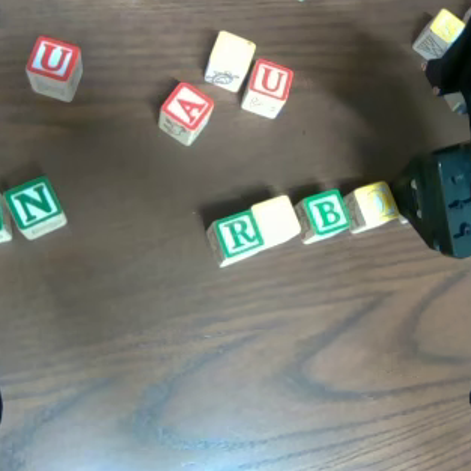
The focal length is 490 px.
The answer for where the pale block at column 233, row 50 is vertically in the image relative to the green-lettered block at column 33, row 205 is up.
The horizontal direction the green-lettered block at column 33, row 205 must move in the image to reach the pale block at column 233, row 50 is right.
